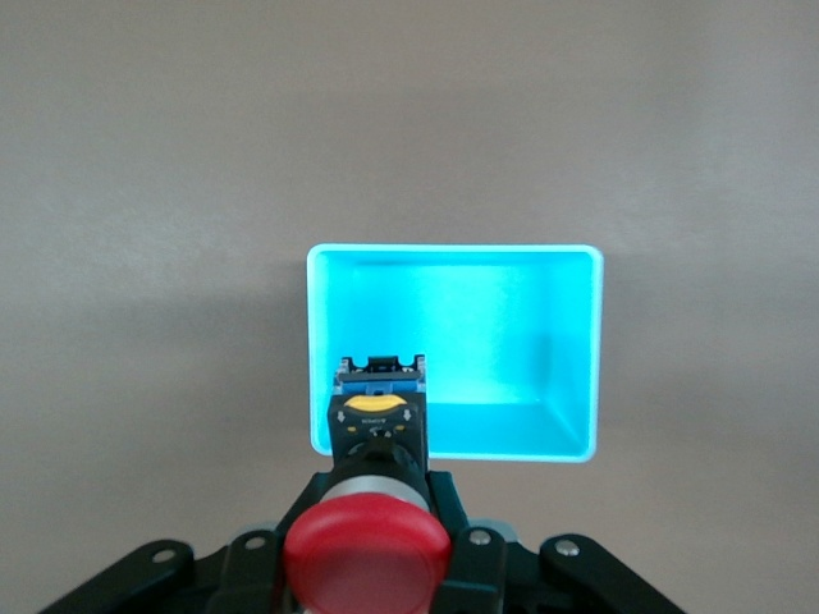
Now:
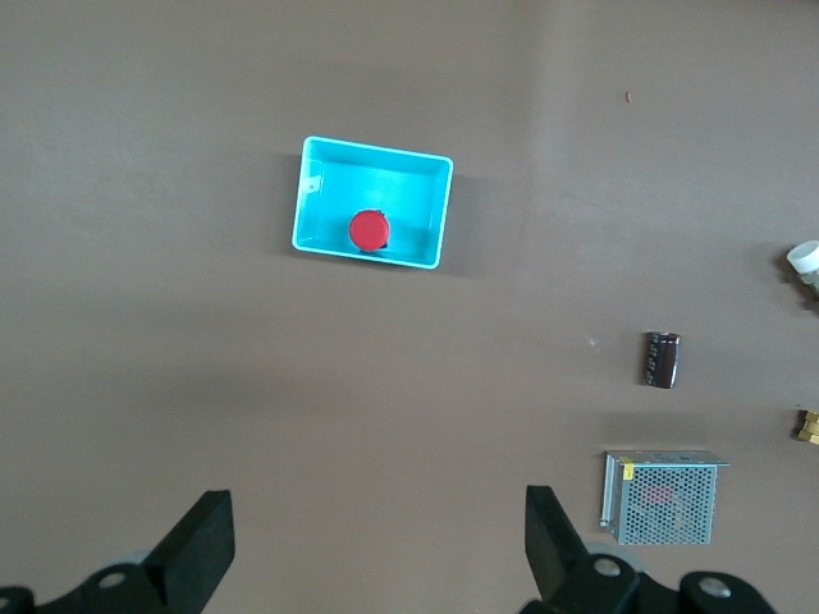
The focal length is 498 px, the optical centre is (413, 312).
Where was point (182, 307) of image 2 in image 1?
[162, 527]
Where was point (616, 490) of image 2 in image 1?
out of view
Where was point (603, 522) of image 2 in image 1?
out of view
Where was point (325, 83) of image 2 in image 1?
[338, 134]
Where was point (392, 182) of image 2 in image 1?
[475, 283]
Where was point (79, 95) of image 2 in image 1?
out of view
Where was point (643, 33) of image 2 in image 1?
out of view
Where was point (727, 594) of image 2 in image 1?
on the gripper
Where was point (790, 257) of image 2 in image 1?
out of view
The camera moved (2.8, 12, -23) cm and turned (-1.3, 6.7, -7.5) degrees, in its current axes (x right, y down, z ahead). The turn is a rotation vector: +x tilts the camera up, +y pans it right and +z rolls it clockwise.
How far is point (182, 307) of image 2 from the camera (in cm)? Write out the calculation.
In image 1: (162, 527)
Lens distortion: small
With the camera's turn undone = (162, 527) rotated by (1.3, -6.7, 7.5) degrees = (59, 488)
Parallax in y = 488 - 307 = 181 px
Pixels from centre = 488 - 312 = 176 px
Depth = (focal length × move down - pixels from centre × move ahead) / parallax = (498 × 12 - 176 × (-23)) / 181 = (5976 - (-4048)) / 181 = 10024 / 181 = 55.4 cm
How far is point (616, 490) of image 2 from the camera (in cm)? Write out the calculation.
In image 1: out of view, so can't triangulate
Depth by eye ≈ 57.1 cm
